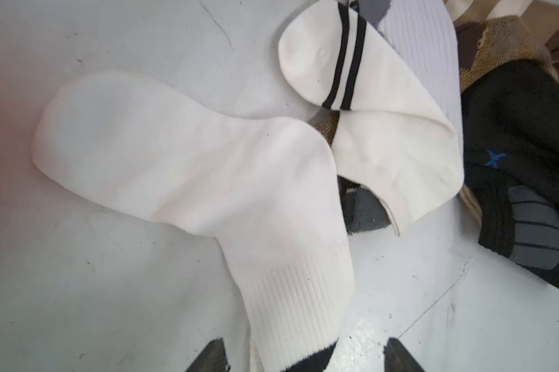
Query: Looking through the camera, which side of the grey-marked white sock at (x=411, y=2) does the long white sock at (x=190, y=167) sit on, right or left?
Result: left
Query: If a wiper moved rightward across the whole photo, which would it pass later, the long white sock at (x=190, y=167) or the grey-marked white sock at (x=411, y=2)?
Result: the grey-marked white sock
